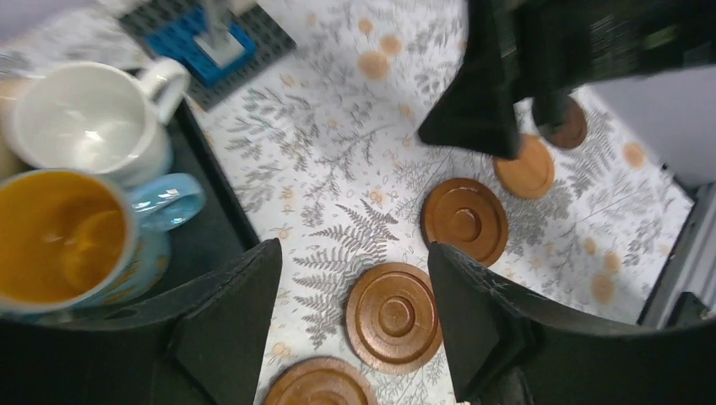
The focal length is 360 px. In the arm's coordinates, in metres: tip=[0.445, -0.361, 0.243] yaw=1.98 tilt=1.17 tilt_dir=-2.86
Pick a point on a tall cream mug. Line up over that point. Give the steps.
Tall cream mug: pixel (90, 114)
Where the gripper would land: (291, 286)
Gap right in the picture ≈ -0.178 m
Gap up in the picture ≈ 0.132 m
Picture right, in the arm's axes = (cos(yaw), sin(yaw)) = (cos(1.98), sin(1.98)) = (-0.398, 0.917)
Picture up, in the arm's axes = (-sin(yaw), cos(yaw)) = (-0.917, -0.398)
Move = gap right * picture right + gap up * picture up = -0.178 * (-0.398, 0.917) + 0.132 * (-0.917, -0.398) = (-0.050, -0.216) m
Goal = tip + move = (0.445, -0.361) + (-0.050, -0.216) = (0.395, -0.577) m
Length of the move = sqrt((-0.050)^2 + (-0.216)^2) = 0.222 m
Lined up to begin with (within 0.02 m)? 0.222 >= 0.02, so no
